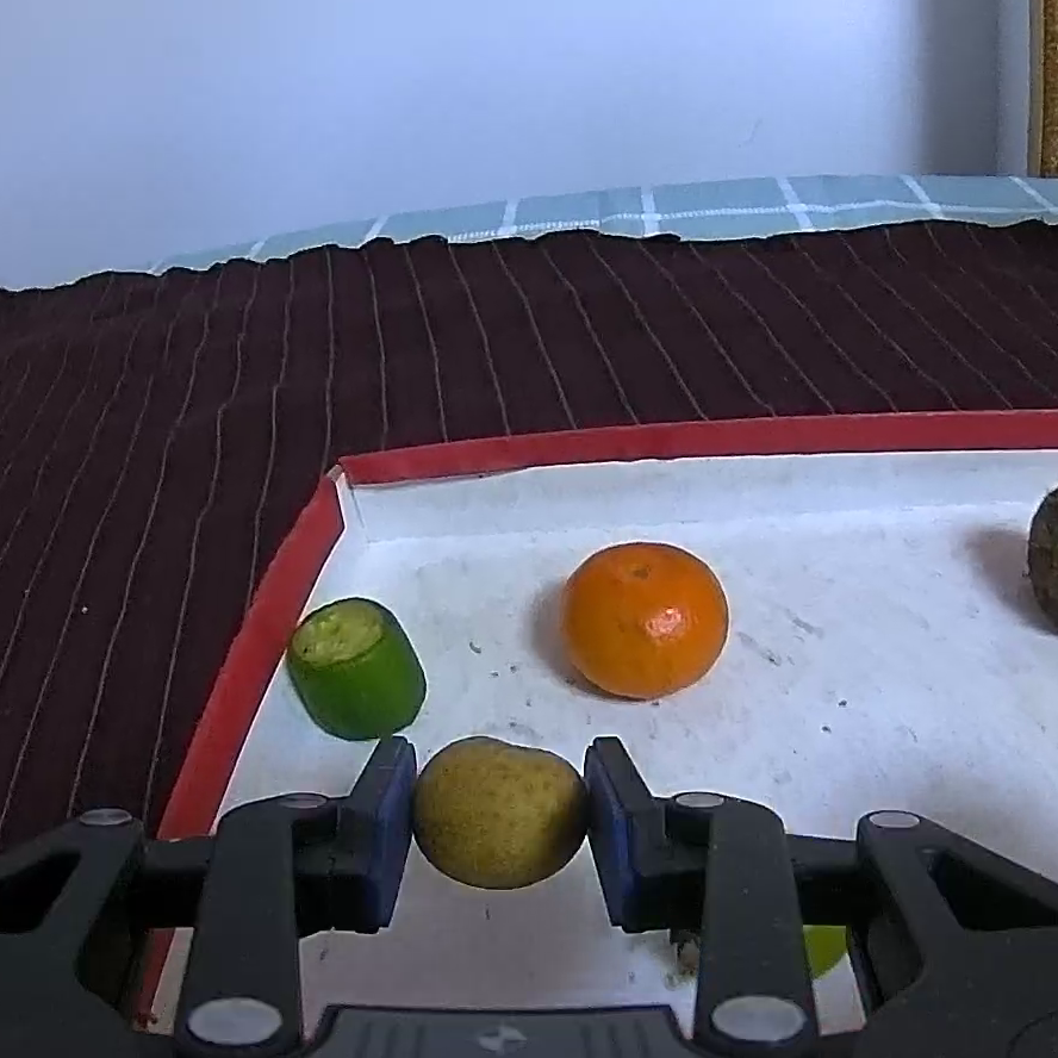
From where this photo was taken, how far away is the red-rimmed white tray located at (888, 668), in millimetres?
224 mm
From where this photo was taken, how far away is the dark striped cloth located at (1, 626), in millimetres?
302 mm
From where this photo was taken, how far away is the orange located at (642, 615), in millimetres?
219 mm
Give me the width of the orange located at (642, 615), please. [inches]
1.7 in
